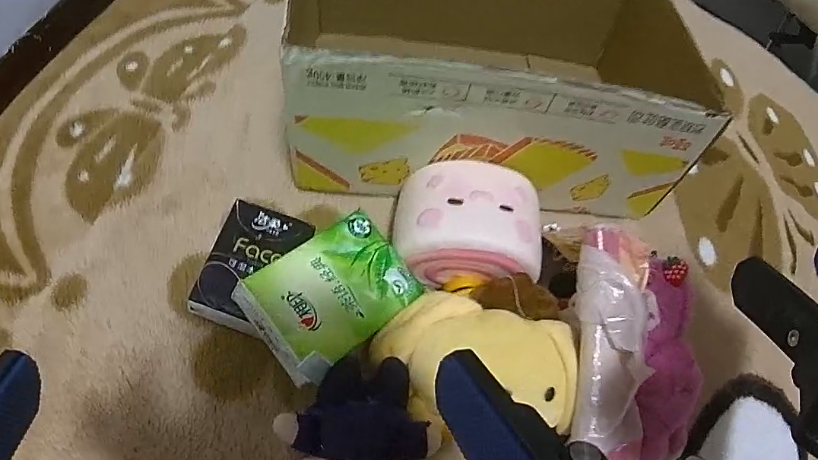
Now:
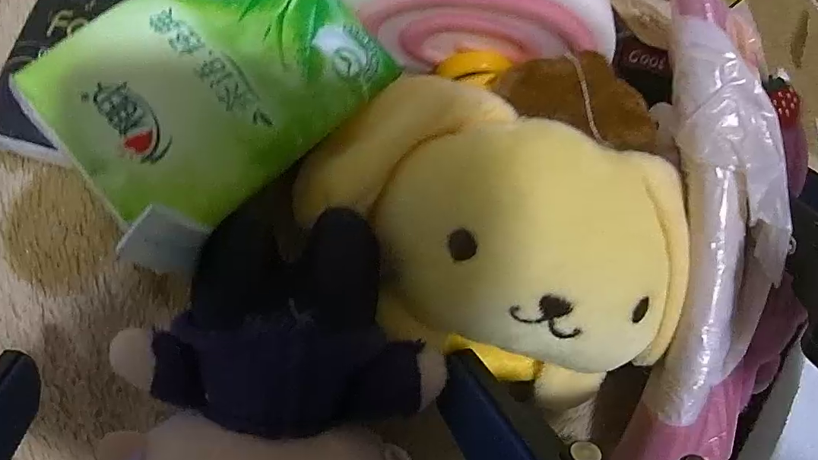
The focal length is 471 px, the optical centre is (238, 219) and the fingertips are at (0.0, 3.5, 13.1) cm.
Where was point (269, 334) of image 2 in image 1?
[359, 409]
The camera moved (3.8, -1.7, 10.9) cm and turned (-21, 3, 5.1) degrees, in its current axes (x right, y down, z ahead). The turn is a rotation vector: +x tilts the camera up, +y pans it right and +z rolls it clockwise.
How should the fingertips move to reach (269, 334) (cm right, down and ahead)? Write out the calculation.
Match in image 1: (359, 409)
Lens distortion: too large to triangulate
Depth ≈ 8.3 cm
Right of the camera = (x − centre x) × depth / focal length = (269 − 238) × 8.3 / 471 = 0.5 cm
Down from the camera = (y − centre y) × depth / focal length = (334 − 219) × 8.3 / 471 = 2.0 cm
Offset = (right, down, depth) − fingertips = (0.5, 2.0, 8.3) − (0.0, 3.5, 13.1) = (0.5, -1.5, -4.8) cm
Between the fingers? no
